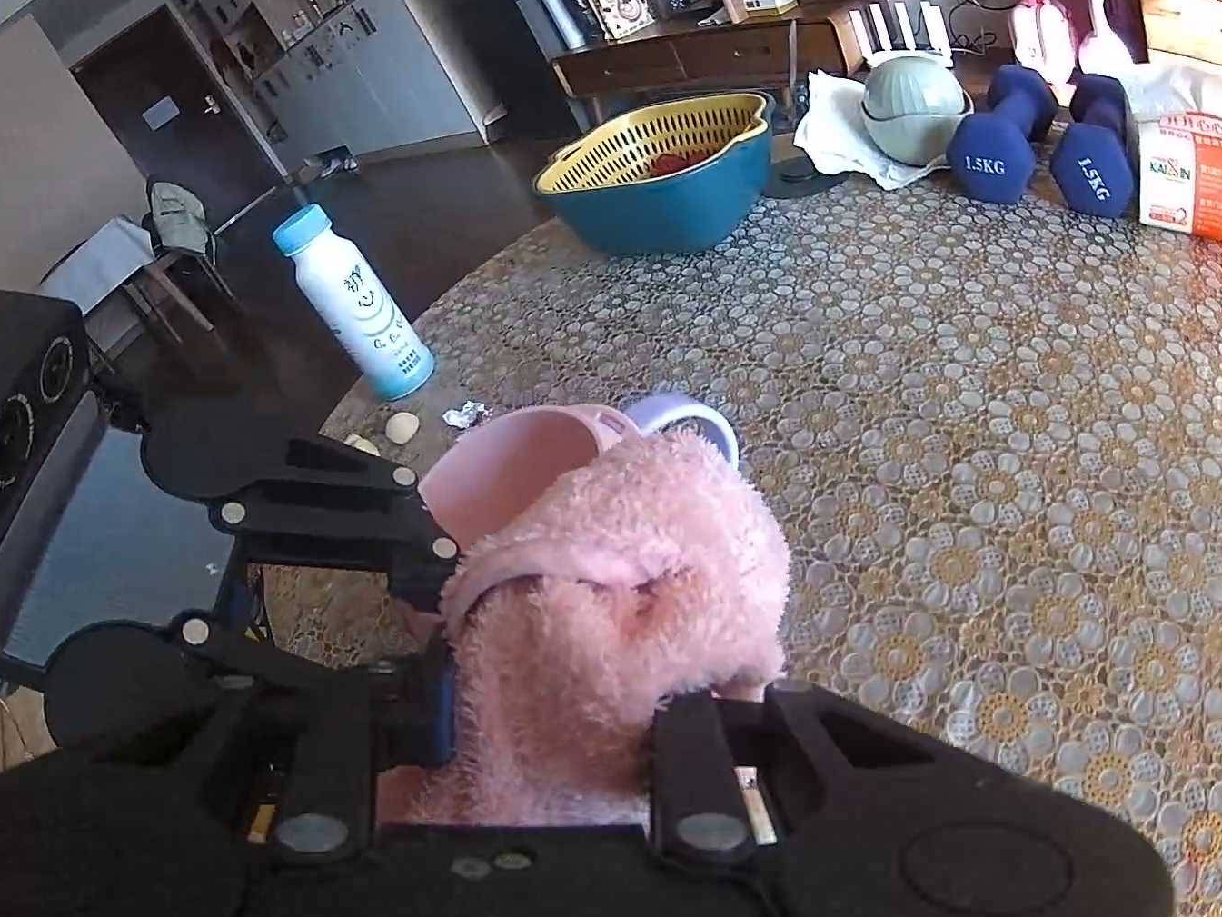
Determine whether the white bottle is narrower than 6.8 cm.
Yes.
